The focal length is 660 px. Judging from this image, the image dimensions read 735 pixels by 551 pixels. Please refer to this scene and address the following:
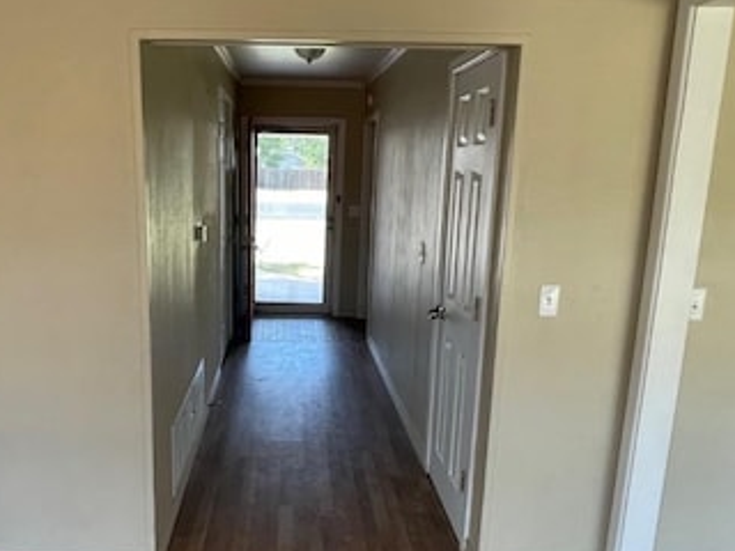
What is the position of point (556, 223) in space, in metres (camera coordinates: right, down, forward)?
(0.67, -0.18, 2.49)

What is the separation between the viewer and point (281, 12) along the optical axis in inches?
88.4

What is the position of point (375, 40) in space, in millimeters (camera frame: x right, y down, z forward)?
(15, -807, 2308)

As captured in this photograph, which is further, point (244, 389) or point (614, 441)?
point (244, 389)

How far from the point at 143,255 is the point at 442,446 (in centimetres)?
184

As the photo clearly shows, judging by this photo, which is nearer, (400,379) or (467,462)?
(467,462)

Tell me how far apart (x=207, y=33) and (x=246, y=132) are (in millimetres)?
4461

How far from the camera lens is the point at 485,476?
8.68 ft

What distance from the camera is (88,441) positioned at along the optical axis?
244cm

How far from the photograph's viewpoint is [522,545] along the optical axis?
272 cm

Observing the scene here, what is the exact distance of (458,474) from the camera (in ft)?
10.1

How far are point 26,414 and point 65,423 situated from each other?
0.50ft

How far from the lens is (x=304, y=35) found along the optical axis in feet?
7.40

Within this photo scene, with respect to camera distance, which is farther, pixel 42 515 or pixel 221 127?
pixel 221 127

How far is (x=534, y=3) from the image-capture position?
2.35 meters

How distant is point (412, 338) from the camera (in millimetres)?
4243

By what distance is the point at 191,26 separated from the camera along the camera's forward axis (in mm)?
2221

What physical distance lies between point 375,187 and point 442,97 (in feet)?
8.72

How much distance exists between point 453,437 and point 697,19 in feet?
6.38

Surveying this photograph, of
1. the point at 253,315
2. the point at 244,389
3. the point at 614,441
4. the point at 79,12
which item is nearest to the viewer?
the point at 79,12

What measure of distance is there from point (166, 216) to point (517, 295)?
1.49m

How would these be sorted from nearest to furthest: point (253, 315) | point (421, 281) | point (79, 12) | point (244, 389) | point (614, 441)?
point (79, 12), point (614, 441), point (421, 281), point (244, 389), point (253, 315)

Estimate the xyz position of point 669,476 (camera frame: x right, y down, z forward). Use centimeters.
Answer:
(117, 79, 274)
